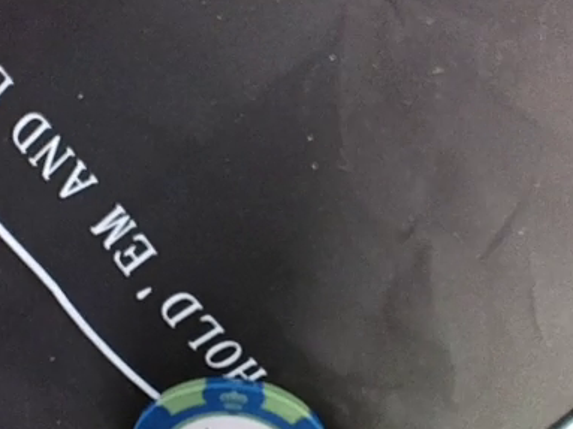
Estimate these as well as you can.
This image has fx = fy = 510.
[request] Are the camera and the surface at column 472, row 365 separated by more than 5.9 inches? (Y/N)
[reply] N
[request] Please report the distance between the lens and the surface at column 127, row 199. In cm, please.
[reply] That's 7.9 centimetres.
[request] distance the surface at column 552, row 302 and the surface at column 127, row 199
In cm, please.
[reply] The distance is about 7.8 centimetres.
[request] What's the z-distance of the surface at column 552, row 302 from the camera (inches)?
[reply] It's roughly 3.4 inches from the lens.
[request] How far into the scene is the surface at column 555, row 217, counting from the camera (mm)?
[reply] That's 82 millimetres.
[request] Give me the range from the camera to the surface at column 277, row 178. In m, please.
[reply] 0.079 metres.
